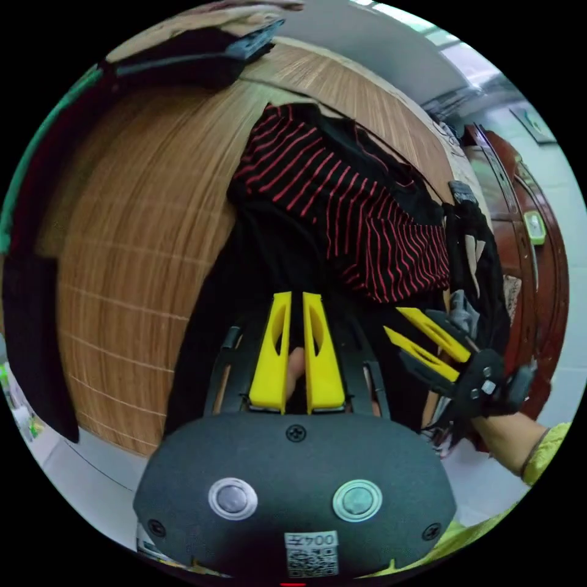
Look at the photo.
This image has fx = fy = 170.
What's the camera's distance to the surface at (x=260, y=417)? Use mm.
About 49 millimeters
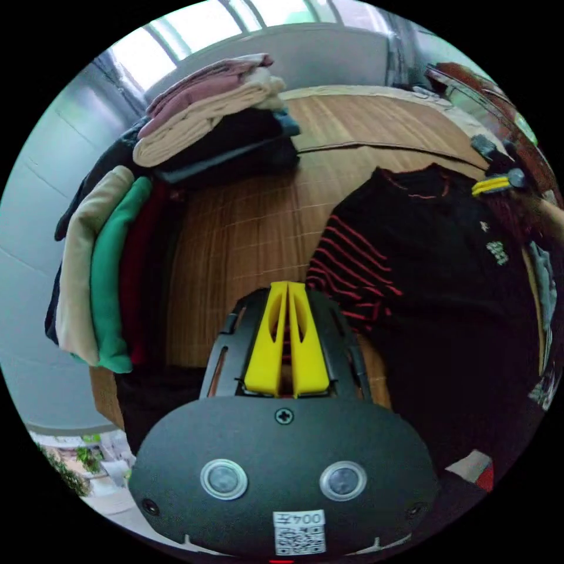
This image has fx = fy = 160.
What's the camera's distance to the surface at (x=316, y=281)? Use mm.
About 235 millimeters
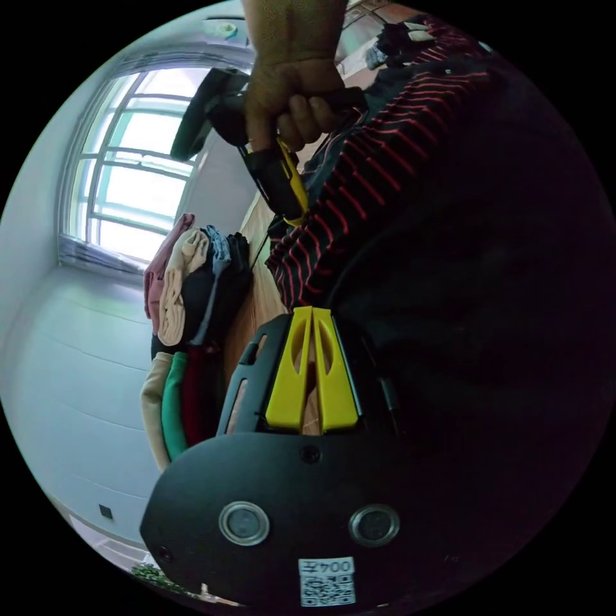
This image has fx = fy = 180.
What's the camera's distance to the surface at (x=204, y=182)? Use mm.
About 1331 millimeters
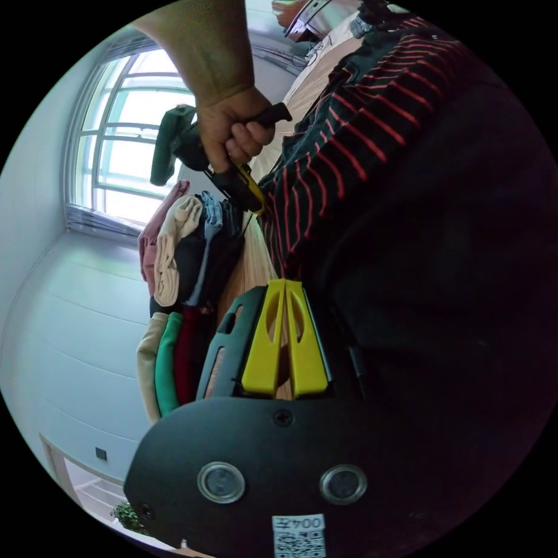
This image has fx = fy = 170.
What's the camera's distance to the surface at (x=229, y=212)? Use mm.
About 508 millimeters
